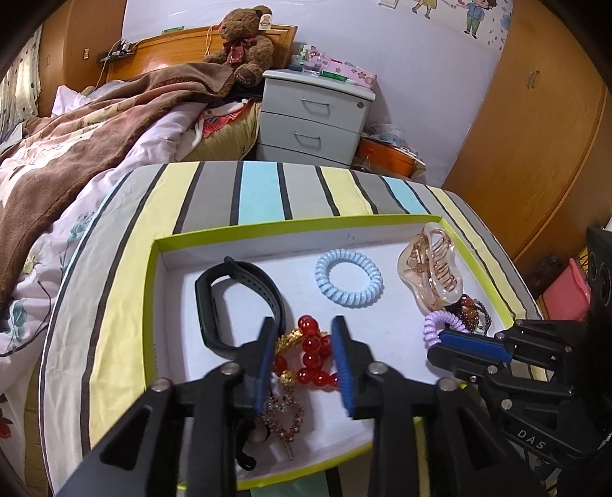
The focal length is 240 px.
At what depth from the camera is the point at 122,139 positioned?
1.283 ft

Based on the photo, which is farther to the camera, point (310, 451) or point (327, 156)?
point (327, 156)

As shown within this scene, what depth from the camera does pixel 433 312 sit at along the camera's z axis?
16.2 cm

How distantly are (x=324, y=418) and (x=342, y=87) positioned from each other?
0.88 meters

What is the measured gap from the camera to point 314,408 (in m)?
0.12

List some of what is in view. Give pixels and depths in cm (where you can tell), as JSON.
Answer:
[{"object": "white nightstand", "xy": [313, 118], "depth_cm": 73.7}, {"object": "rhinestone clip", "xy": [283, 416], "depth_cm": 10.6}, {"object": "purple coil hair tie", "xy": [434, 322]}, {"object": "black watch band", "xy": [202, 306]}, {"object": "brown blanket", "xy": [76, 145]}, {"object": "red bead bracelet", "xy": [311, 359]}]

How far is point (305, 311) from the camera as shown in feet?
0.52

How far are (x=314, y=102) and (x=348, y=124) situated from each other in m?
0.14

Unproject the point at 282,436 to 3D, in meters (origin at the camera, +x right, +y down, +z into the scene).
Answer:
(-0.011, 0.090, 0.098)

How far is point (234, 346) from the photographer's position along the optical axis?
0.14 m

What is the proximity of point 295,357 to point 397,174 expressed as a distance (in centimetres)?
113.5

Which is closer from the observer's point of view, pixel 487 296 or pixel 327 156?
pixel 487 296

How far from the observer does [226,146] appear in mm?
676

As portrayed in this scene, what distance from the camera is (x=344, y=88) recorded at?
0.63 meters

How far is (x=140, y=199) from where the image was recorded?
8.01 inches

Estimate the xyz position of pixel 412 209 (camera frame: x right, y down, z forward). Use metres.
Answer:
(0.149, -0.073, 0.291)

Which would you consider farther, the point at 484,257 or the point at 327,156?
the point at 327,156

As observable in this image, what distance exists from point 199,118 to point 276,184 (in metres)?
0.57
